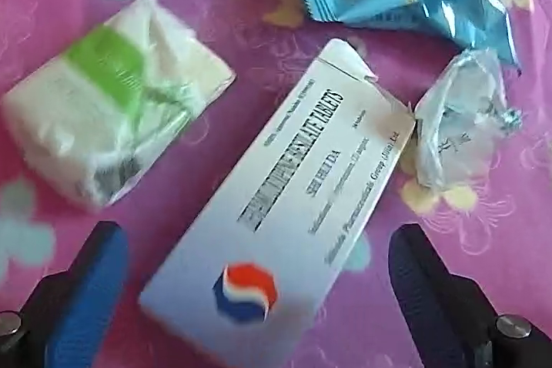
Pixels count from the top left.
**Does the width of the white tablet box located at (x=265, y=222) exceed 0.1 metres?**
No

